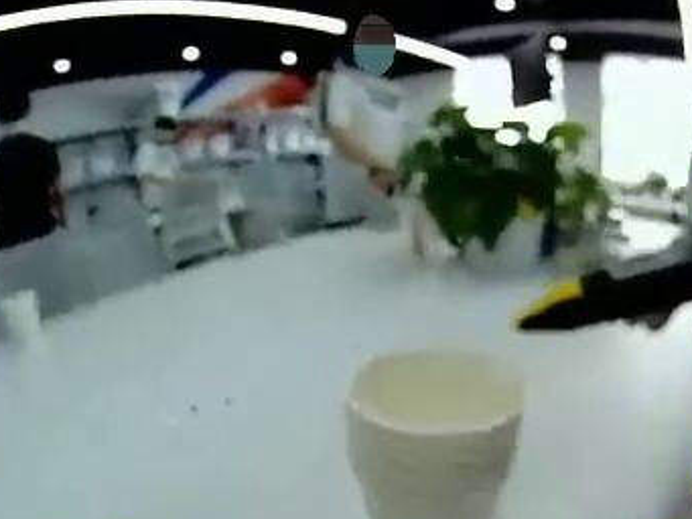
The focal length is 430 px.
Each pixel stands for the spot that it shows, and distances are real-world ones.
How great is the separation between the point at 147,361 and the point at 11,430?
0.644ft

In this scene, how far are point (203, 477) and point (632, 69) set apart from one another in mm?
5773

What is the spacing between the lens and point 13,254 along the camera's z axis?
0.708 meters

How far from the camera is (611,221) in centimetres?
66.4

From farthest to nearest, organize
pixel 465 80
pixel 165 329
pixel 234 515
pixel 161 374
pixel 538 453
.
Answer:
1. pixel 465 80
2. pixel 165 329
3. pixel 161 374
4. pixel 538 453
5. pixel 234 515

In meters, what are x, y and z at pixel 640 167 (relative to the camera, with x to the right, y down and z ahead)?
(3.423, -1.318, 4.247)

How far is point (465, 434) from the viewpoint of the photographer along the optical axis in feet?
0.427

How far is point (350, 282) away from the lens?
0.736m

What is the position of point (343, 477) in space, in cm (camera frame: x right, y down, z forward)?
(-0.2, 14.6, 26.6)

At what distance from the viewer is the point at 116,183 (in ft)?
13.947

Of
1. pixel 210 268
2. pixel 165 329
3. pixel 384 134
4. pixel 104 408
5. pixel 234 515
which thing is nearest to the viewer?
pixel 234 515

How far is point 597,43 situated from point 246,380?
582.4 centimetres

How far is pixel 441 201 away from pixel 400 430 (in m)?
0.630

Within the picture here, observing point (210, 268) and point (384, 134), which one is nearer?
point (210, 268)

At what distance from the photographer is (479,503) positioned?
0.141 metres

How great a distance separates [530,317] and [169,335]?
0.485 meters

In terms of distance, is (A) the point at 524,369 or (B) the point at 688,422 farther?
(A) the point at 524,369

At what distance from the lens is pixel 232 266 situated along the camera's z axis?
0.948m

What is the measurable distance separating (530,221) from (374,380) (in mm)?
603

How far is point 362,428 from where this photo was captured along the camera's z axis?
0.146 meters

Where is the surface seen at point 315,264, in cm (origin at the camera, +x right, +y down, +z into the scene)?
(-6.2, 1.0, 89.8)

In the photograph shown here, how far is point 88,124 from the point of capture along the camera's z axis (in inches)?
157.14

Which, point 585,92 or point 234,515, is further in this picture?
point 585,92
